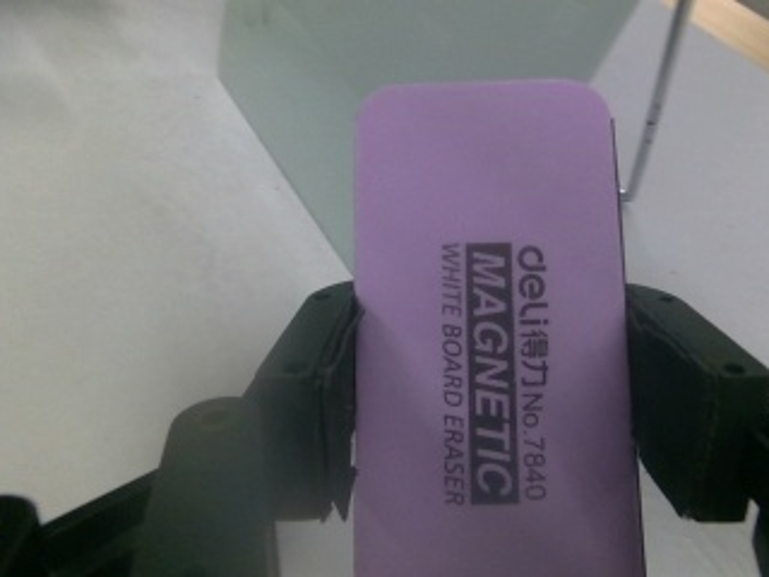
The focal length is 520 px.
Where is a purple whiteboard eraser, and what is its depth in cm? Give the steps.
Pixel: (496, 486)
Endpoints: (361, 329), (623, 329)
Size in the image = 623 - 361 = 262 px
Real size ≈ 4.1 cm
Depth = focal length × real size / size in the image = 520 × 4.1 / 262 = 8.1 cm
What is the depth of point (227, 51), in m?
0.29
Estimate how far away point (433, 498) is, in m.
0.08
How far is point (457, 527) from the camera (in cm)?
8.0
